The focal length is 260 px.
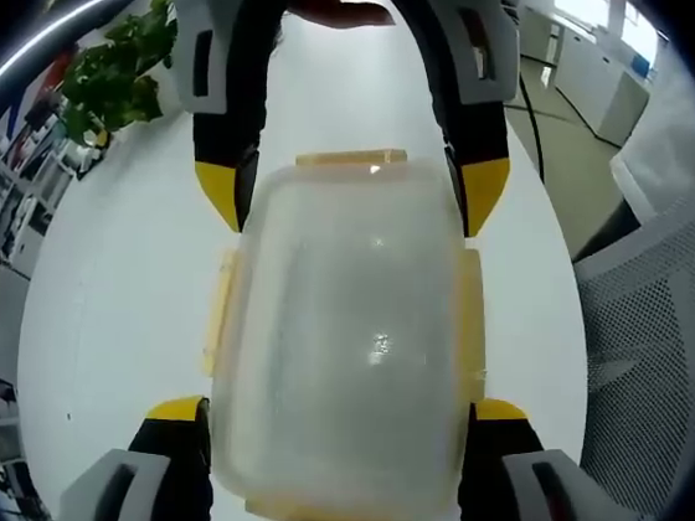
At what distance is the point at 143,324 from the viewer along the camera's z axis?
0.197 meters

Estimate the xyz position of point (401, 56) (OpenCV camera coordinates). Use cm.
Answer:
(8.9, -34.3, 33.4)

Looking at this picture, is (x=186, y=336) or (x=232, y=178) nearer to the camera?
(x=232, y=178)

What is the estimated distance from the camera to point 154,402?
16.2 centimetres

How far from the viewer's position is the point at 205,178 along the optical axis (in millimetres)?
102

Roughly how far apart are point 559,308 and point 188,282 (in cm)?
31.1

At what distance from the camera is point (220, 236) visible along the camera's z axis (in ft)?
0.725

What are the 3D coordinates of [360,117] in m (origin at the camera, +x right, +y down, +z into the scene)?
(0.014, -0.160, 0.262)

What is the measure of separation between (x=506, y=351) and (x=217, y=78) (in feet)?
0.695

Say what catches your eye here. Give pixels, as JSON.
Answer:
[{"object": "grey mesh chair", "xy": [652, 338]}, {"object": "potted plant", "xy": [106, 83]}, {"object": "white table", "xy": [118, 299]}, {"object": "clear plastic container", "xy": [348, 350]}]

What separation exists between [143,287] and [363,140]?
0.274 metres

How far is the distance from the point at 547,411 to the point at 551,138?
1.892m

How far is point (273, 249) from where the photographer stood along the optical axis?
0.581 feet

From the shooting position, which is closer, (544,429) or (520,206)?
(544,429)

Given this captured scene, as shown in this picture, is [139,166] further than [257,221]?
Yes

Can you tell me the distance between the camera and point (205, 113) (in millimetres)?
79

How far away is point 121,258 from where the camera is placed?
0.799ft

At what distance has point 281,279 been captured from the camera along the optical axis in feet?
0.557
